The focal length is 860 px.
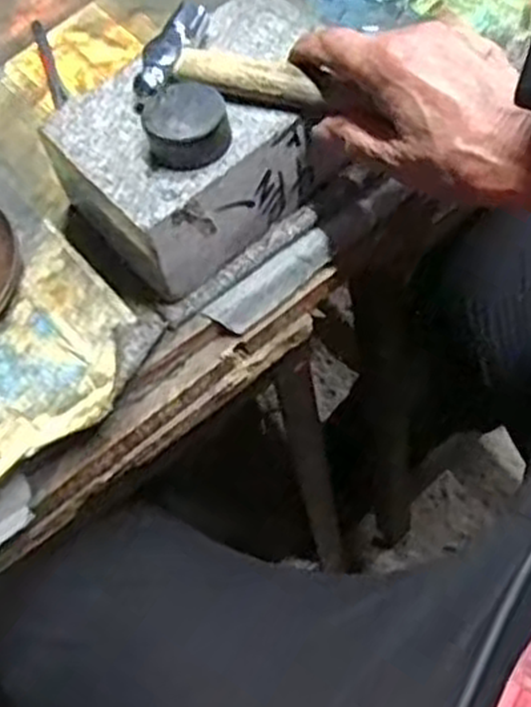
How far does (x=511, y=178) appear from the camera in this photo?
0.33 metres

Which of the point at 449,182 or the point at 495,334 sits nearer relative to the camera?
the point at 449,182

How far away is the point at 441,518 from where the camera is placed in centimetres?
91.4

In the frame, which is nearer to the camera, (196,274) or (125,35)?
(196,274)

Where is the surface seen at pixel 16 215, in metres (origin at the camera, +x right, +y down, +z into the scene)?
(-0.134, -0.076, 0.476)

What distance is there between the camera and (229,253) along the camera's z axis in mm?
429

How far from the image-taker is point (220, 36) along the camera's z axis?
0.44 m

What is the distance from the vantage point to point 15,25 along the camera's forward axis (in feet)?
1.84

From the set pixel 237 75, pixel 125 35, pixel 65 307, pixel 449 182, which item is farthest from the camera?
pixel 125 35

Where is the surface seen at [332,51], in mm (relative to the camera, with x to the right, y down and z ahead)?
(29, -132, 364)

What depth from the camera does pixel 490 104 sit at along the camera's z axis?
0.33 meters

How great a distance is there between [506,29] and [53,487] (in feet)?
1.20

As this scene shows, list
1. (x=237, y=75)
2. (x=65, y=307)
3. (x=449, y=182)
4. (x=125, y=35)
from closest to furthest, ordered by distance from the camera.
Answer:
(x=449, y=182) → (x=237, y=75) → (x=65, y=307) → (x=125, y=35)

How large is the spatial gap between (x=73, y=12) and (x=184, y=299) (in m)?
0.26

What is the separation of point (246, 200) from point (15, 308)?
0.429ft

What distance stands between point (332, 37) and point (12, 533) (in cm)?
25.9

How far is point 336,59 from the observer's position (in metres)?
0.36

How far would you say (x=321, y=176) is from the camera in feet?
1.45

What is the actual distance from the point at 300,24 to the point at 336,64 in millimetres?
88

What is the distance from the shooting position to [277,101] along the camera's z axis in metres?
0.40

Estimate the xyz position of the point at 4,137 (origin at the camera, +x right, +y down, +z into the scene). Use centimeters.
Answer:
(-15.3, -12.8, 51.1)

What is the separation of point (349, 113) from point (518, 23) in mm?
189

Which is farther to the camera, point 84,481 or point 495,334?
point 495,334
